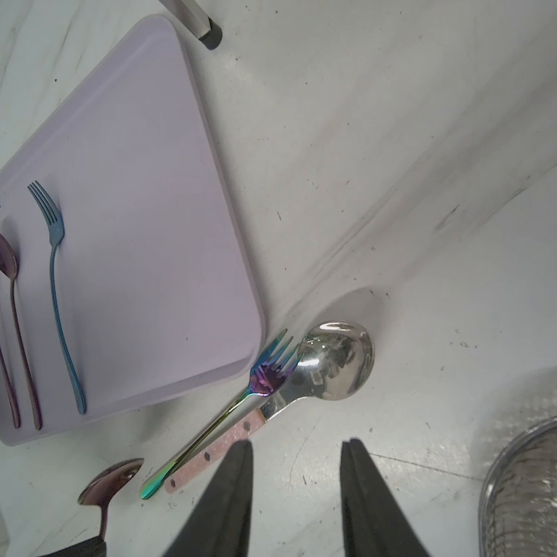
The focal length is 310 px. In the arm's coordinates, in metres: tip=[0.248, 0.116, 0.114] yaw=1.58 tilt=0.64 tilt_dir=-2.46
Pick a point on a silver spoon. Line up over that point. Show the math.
Silver spoon: pixel (335, 364)
Going straight down, the gripper lands at: (366, 382)
Gap right in the picture ~ -0.017 m
Gap up in the picture ~ 0.008 m
Picture right, in the arm's axes = (cos(yaw), sin(yaw)) = (cos(1.58), sin(1.58)) = (-0.009, 1.000)
Picture up, in the arm's axes = (-sin(yaw), cos(yaw)) = (-1.000, -0.009)
Move = gap right * picture right + gap up * picture up = -0.017 * (-0.009, 1.000) + 0.008 * (-1.000, -0.009) = (-0.008, -0.017) m
Goal = tip + move = (0.248, 0.116) + (-0.008, -0.017) = (0.240, 0.099) m
Length of the move = sqrt((-0.008)**2 + (-0.017)**2) = 0.019 m
Lined up already (within 0.02 m)? 0.019 < 0.02, so yes
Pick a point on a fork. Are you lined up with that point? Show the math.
Fork: pixel (50, 211)
Going straight down, the gripper lands at: (366, 382)
Gap right in the picture ~ -0.322 m
Gap up in the picture ~ 0.118 m
Picture right, in the arm's axes = (cos(yaw), sin(yaw)) = (cos(1.58), sin(1.58)) = (-0.009, 1.000)
Picture up, in the arm's axes = (-sin(yaw), cos(yaw)) = (-1.000, -0.009)
Move = gap right * picture right + gap up * picture up = -0.322 * (-0.009, 1.000) + 0.118 * (-1.000, -0.009) = (-0.115, -0.323) m
Goal = tip + move = (0.248, 0.116) + (-0.115, -0.323) = (0.133, -0.207) m
Length of the move = sqrt((-0.115)**2 + (-0.323)**2) = 0.343 m
Lined up (within 0.02 m)? 0.343 >= 0.02, so no
